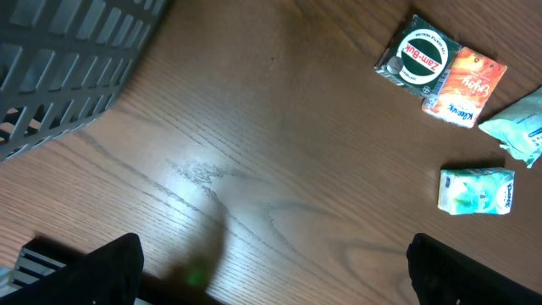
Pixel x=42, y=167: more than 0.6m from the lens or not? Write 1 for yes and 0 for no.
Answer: 0
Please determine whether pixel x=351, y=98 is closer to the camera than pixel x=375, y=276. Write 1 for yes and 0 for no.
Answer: 1
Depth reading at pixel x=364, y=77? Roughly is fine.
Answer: 0.31m.
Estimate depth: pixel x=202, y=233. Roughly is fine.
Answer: 0.35m.
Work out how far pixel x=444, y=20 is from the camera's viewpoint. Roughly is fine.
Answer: 0.30m.
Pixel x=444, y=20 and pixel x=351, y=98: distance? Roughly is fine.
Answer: 0.13m.
